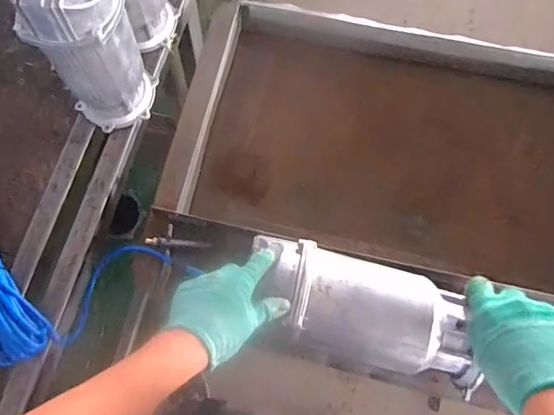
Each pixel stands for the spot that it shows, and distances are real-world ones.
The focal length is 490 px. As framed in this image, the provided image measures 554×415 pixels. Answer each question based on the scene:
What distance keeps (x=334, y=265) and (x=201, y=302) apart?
177mm

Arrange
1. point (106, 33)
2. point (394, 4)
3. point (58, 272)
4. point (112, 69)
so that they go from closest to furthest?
point (106, 33) → point (112, 69) → point (58, 272) → point (394, 4)

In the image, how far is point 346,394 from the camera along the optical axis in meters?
1.336

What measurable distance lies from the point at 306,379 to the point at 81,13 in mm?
1069

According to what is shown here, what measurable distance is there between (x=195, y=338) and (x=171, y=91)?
79.8 cm

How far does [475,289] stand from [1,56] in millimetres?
849

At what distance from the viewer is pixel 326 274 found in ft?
2.026

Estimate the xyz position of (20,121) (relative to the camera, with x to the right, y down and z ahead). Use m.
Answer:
(-0.446, -0.149, 0.797)

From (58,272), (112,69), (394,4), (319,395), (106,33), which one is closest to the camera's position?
(106,33)

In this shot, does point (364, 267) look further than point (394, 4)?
No

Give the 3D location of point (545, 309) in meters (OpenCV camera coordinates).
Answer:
(0.242, 0.091, 0.486)

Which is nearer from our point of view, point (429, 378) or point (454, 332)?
point (454, 332)

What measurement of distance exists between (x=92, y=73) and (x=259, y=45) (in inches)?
15.69

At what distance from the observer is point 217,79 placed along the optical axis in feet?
2.812

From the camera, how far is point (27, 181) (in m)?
0.763

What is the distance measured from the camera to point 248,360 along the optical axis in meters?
1.275

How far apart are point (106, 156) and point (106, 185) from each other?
0.162ft

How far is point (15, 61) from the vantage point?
32.73 inches

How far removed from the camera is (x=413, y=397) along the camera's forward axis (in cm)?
134.8

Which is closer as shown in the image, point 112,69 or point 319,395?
point 112,69

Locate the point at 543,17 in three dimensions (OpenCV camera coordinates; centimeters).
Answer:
(108.2, -79.0, 207.0)

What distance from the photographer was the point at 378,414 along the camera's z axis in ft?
4.368

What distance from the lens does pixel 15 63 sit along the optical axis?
0.831 metres
